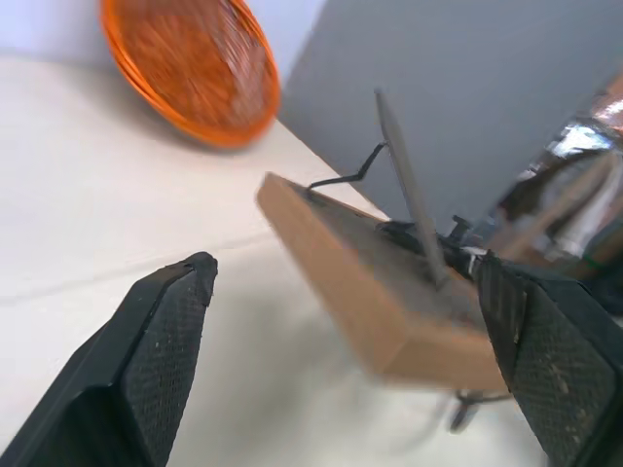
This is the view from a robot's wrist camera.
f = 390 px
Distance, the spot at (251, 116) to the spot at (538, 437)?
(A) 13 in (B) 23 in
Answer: B
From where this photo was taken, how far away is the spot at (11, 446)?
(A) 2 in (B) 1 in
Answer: A
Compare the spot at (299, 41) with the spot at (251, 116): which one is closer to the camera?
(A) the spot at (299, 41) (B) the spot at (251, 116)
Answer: B
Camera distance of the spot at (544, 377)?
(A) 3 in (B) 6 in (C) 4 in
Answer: A
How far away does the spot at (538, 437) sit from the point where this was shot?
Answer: 3 in
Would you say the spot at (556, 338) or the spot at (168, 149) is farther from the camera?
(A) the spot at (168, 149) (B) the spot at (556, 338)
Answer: A
